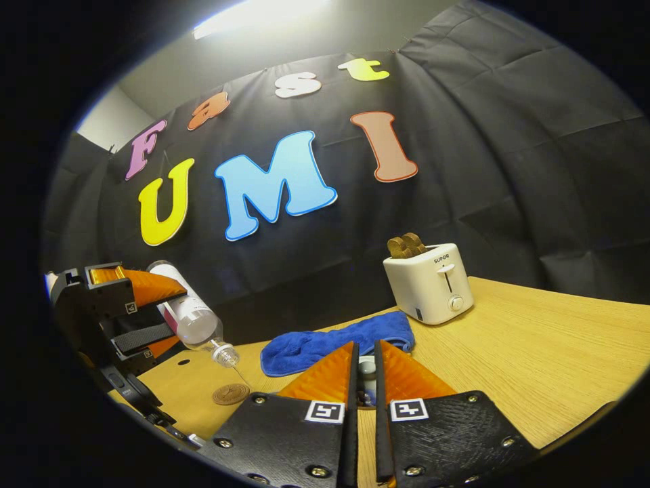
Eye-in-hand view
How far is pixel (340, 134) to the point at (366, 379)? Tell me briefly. It comes to 81.7 centimetres.
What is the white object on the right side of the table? A toaster
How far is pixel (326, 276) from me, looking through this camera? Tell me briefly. Roughly 65.1 centimetres from the viewpoint.
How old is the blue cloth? Can't tell from the photo
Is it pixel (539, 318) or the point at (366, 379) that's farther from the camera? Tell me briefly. Pixel (539, 318) is further.
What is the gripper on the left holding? A clear bottle
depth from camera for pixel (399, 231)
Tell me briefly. Pixel (399, 231) sits about 66.3 centimetres away.
